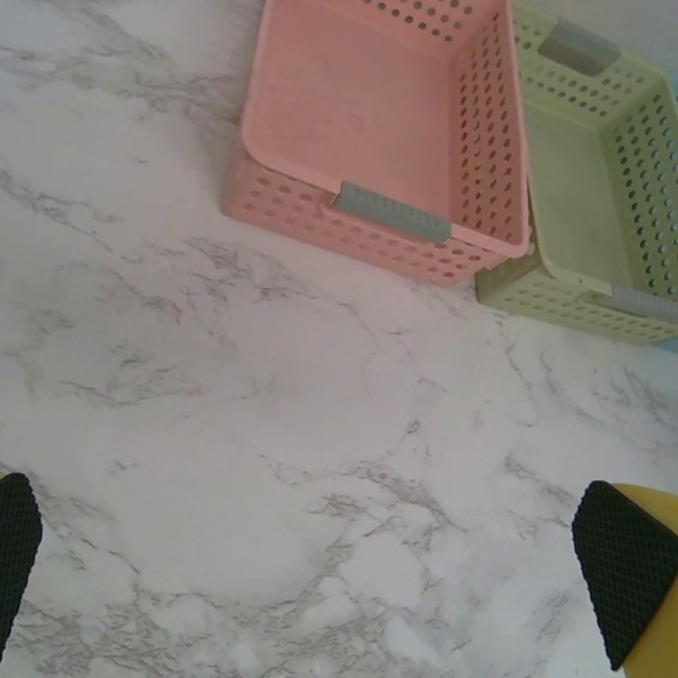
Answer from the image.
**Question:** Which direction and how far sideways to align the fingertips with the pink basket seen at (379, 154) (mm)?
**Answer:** The horizontal offset in the image from the tool tip to the pink basket seen at (379, 154) is 56 mm right.

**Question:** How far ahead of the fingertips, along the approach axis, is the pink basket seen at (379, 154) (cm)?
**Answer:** For the fingertips to be even with the pink basket seen at (379, 154), the arm must advance 41.8 cm.

